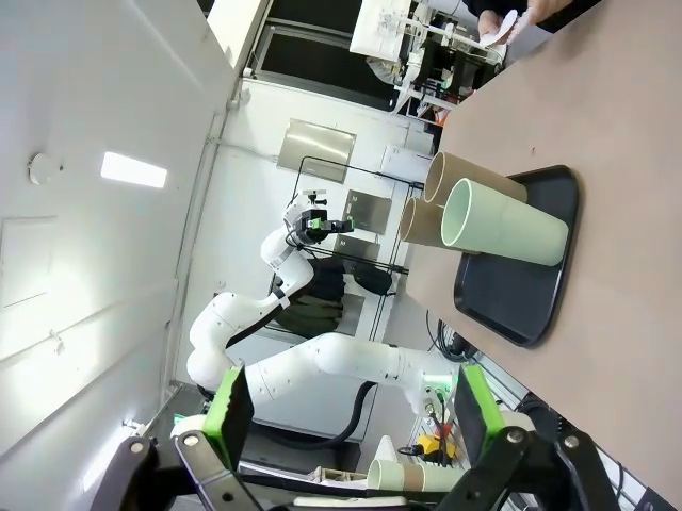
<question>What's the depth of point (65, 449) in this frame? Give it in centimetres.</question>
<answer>204.7 cm.</answer>
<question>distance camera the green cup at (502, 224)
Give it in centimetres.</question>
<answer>Roughly 43.4 cm from the viewpoint.</answer>
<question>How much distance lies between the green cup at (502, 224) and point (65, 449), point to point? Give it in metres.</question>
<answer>That's roughly 3.079 m.</answer>
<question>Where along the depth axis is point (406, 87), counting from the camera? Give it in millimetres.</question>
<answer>I'd estimate 3028 mm.</answer>
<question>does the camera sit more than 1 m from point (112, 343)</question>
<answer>Yep</answer>
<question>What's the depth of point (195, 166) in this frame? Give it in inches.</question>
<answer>Its depth is about 152.8 in.</answer>
